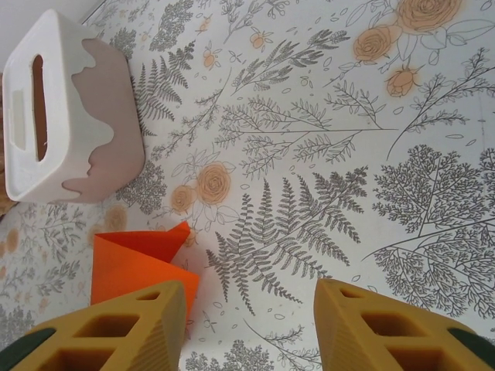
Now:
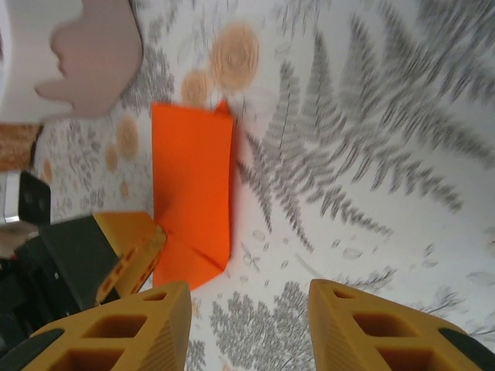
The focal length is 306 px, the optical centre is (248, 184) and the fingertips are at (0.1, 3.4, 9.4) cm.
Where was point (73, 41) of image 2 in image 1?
[102, 154]
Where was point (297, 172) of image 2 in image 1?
[248, 262]
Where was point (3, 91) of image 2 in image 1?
[39, 182]
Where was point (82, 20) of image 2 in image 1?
[110, 142]
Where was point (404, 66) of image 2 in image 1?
[309, 208]
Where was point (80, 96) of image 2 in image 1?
[87, 189]
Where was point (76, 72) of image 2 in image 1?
[96, 174]
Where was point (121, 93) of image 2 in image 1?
[117, 189]
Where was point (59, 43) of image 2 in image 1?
[93, 157]
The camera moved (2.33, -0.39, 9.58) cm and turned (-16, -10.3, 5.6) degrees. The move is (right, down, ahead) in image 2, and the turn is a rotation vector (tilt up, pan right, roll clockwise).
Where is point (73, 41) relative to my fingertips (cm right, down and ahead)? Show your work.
Same point in image 1: (102, 154)
Lens distortion: small
Without the rotation = (102, 154) rotated by (16, 10.3, -5.6) degrees = (152, 80)
Disparity in x = 152 - 73 = 79 px
Pixels from centre = 152 - 248 = -96 px
Depth = (focal length * move right - pixels from centre * move ahead) / disparity = (306 * 2.33 - (-96) * 9.58) / 79 = (712.98 - (-919.68)) / 79 = 1632.66 / 79 = 20.7 cm
Right of the camera: about -12.0 cm
Down from the camera: about -9.8 cm
From the fingertips = (right, down, depth) - fingertips = (-12.0, -9.8, 20.7) - (0.1, 3.4, 9.4) = (-12.1, -13.2, 11.3) cm
Between the fingers? no
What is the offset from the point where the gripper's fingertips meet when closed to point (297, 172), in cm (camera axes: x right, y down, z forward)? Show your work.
Same point in image 1: (248, 262)
Lens distortion: small
Without the rotation = (248, 262) rotated by (16, 10.3, -5.6) degrees = (306, 172)
Disparity in x = 306 - 297 = 9 px, too small to triangulate
Depth: about 16.4 cm
Right of the camera = (x - centre x) * depth / focal length = (297 - 248) * 16.4 / 306 = 2.6 cm
Down from the camera = (y - centre y) * depth / focal length = (172 - 184) * 16.4 / 306 = -0.6 cm
From the fingertips = (right, down, depth) - fingertips = (2.6, -0.6, 16.4) - (0.1, 3.4, 9.4) = (2.5, -4.0, 7.0) cm
Between the fingers? no
